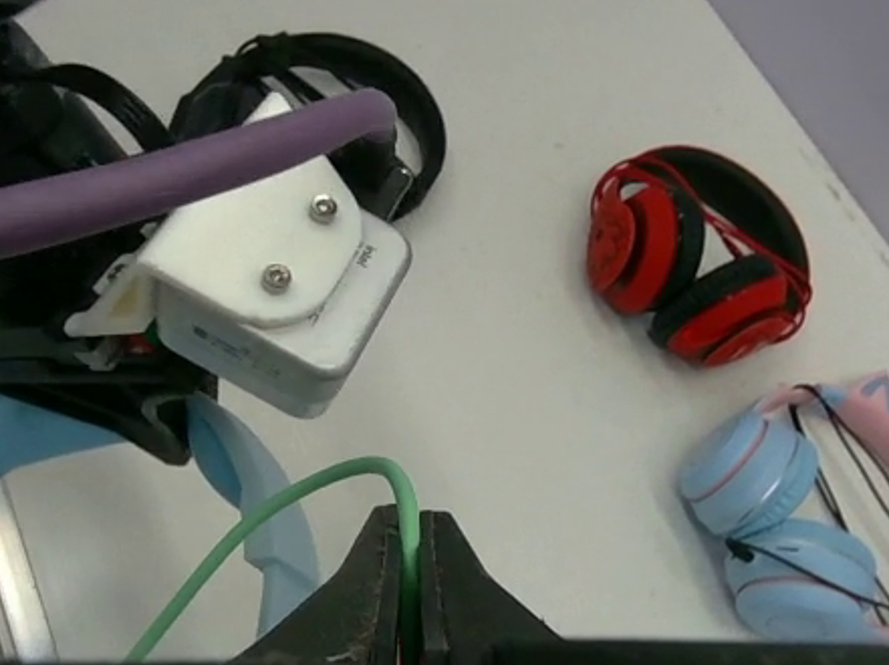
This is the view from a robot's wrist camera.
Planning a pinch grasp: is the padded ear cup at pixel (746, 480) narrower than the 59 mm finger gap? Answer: No
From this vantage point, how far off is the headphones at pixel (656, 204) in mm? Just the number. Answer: 520
